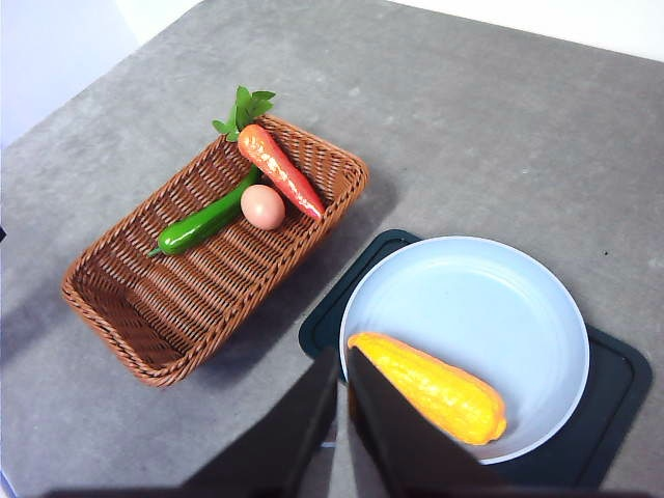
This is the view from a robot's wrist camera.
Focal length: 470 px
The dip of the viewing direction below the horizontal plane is 54°.
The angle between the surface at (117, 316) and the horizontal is 70°.
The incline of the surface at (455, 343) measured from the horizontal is 2°.
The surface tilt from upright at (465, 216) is 90°.
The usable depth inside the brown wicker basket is 54 mm.
